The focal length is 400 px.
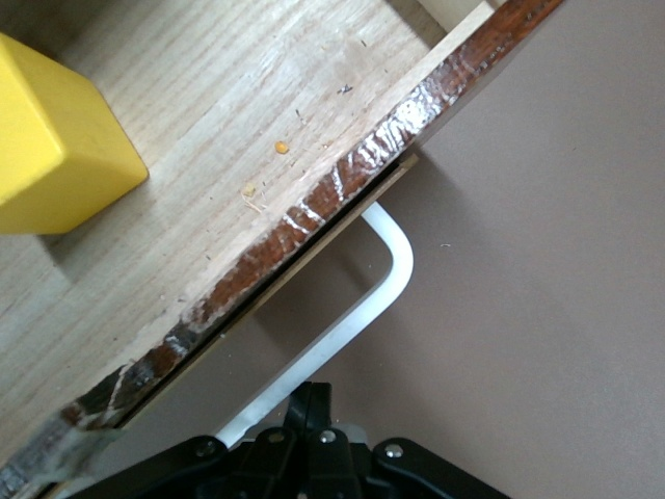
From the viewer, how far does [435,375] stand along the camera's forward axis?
289 mm

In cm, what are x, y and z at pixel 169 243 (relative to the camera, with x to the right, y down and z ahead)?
(-7.8, -0.5, 18.9)

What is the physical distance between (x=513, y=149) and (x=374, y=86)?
14.9 cm

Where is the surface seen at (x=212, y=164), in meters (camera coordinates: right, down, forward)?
(-0.057, -0.041, 0.185)

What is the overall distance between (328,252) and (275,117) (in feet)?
0.421

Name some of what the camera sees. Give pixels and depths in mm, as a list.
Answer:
- white bar handle (353, 322): 146 mm

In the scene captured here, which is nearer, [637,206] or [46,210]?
[46,210]

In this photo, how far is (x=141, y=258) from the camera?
191 mm

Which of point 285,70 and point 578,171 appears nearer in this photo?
point 285,70

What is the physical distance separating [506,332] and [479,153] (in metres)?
0.127

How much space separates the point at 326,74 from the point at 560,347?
0.240 metres

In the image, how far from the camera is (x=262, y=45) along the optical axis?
18.0 centimetres

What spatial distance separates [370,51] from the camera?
0.173 metres

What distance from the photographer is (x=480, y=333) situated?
28.5 centimetres

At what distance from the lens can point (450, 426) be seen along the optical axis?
290 millimetres

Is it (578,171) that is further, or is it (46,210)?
(578,171)

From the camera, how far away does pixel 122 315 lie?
19.2 centimetres

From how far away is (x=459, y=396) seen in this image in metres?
0.288
